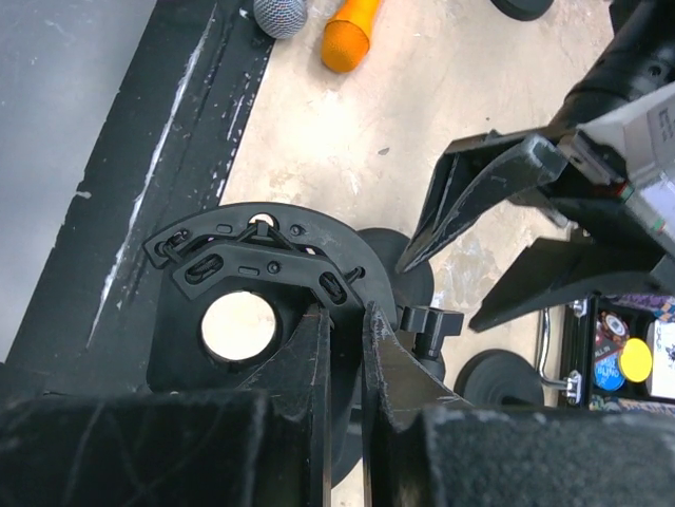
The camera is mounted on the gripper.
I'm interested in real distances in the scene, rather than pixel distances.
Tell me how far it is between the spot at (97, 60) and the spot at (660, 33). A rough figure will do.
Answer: ~42 centimeters.
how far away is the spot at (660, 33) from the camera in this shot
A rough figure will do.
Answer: ~22 centimeters.
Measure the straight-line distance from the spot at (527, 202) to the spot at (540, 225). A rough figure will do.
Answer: ~29 centimeters.
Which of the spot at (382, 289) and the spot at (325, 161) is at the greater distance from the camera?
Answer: The spot at (325, 161).
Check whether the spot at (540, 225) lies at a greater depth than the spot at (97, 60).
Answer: Yes.
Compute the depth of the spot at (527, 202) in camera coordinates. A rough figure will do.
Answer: ~27 centimeters.
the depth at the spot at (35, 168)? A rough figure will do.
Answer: ~38 centimeters.
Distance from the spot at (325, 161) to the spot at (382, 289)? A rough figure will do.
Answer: ~33 centimeters.
